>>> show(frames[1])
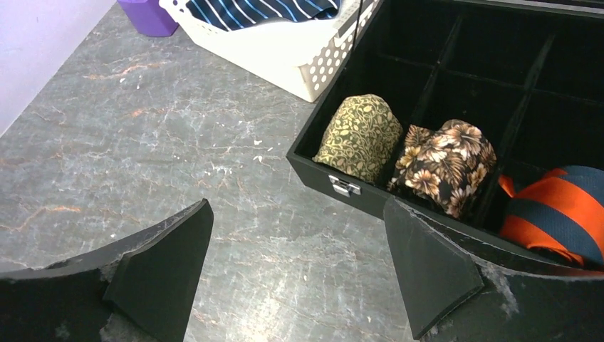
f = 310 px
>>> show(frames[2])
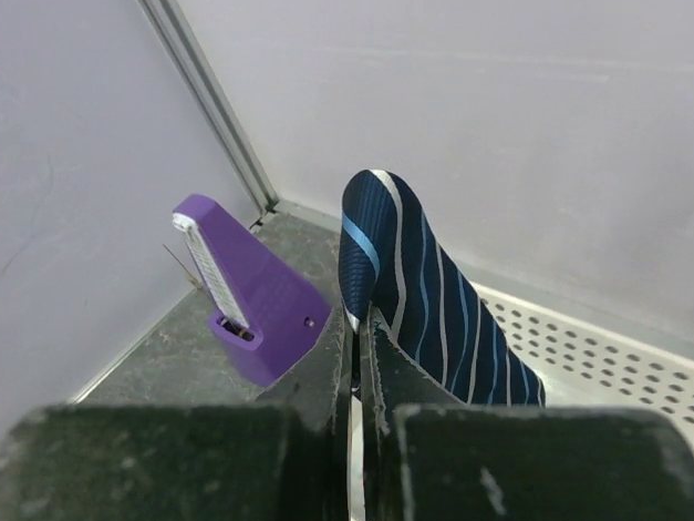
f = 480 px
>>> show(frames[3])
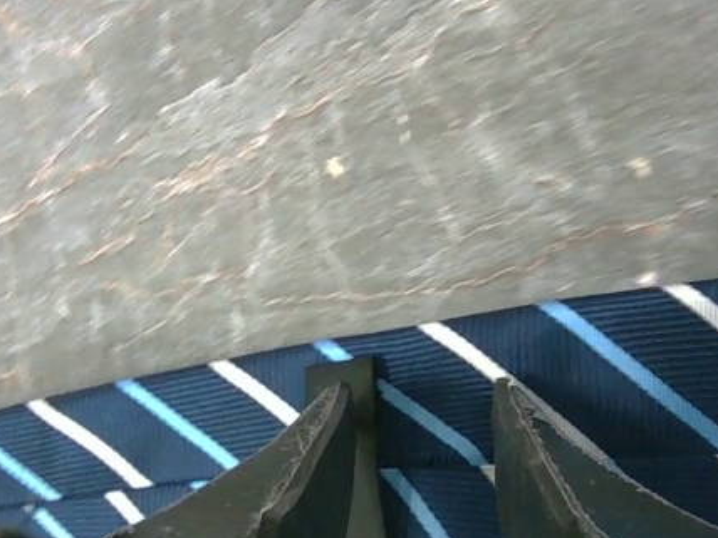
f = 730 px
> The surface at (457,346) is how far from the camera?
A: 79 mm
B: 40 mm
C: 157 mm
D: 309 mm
C: 157 mm
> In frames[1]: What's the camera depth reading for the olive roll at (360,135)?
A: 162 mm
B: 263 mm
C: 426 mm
B: 263 mm
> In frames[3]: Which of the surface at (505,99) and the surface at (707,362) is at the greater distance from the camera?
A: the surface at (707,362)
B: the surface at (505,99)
B: the surface at (505,99)
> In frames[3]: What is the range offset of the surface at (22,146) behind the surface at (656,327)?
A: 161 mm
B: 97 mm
B: 97 mm
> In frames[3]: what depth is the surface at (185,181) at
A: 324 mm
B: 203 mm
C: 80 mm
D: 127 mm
B: 203 mm
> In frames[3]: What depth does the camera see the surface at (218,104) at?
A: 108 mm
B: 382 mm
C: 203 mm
C: 203 mm
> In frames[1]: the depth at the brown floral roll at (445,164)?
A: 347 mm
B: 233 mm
B: 233 mm
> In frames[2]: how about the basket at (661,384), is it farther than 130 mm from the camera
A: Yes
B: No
A: Yes
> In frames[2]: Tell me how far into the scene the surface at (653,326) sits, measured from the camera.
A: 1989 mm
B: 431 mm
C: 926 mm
B: 431 mm
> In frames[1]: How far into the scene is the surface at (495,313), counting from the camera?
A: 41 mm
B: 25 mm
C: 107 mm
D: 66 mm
D: 66 mm
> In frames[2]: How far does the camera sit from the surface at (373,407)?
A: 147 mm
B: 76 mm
B: 76 mm
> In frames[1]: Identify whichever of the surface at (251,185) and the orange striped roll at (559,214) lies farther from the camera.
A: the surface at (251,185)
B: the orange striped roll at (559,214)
A: the surface at (251,185)
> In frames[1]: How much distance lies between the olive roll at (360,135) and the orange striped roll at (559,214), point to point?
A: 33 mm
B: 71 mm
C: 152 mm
C: 152 mm
